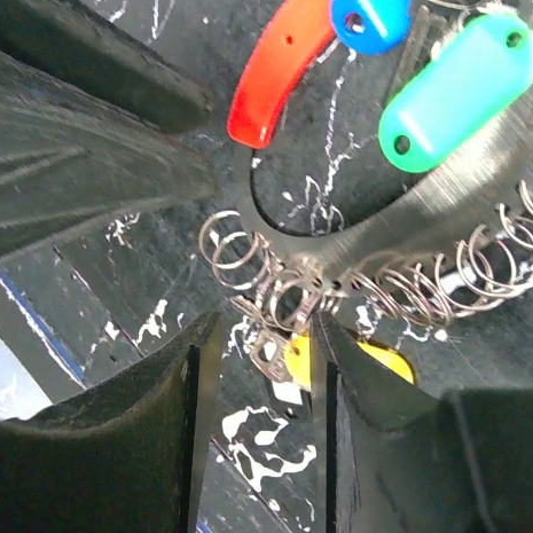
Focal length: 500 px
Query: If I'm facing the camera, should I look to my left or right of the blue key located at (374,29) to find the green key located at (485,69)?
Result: left
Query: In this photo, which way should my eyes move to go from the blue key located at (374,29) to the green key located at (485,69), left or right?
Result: right
